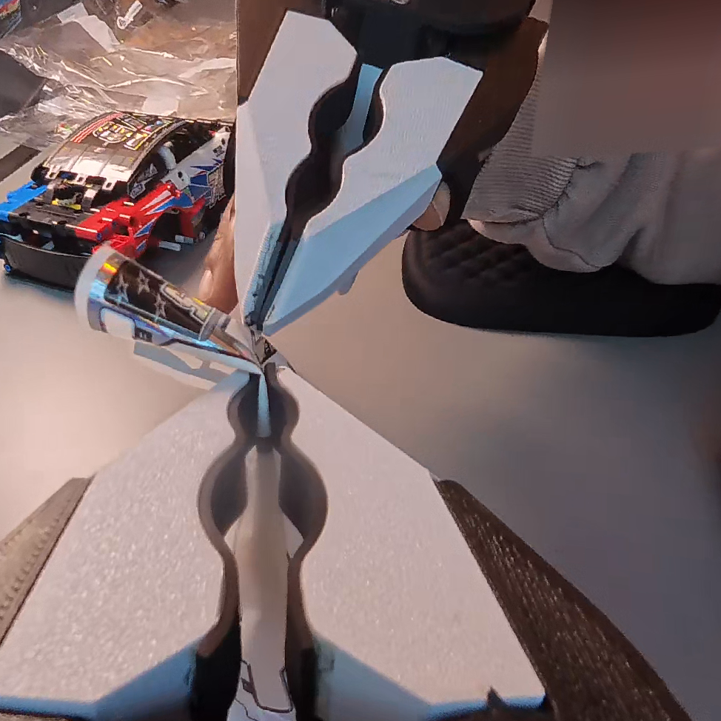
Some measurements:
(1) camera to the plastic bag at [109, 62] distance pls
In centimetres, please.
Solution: ~56.4 cm
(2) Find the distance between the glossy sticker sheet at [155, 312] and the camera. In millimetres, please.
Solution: ~118 mm
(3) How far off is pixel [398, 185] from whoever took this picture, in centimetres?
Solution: ~16.6 cm
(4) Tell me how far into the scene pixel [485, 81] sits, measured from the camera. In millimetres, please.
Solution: ~192 mm
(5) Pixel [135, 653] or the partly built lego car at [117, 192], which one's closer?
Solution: pixel [135, 653]
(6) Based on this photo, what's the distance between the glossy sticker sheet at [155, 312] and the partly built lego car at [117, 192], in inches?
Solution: ~12.4 in
